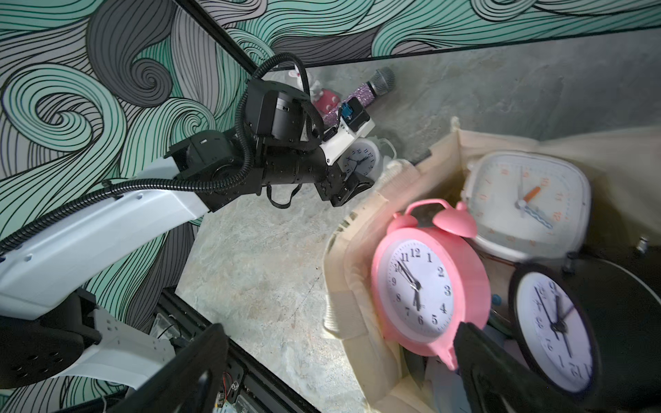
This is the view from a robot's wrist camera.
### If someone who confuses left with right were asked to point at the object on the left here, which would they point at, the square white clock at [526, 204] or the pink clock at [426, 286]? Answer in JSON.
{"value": "the square white clock"}

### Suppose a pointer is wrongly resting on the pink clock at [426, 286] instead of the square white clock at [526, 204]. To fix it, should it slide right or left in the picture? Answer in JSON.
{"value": "right"}

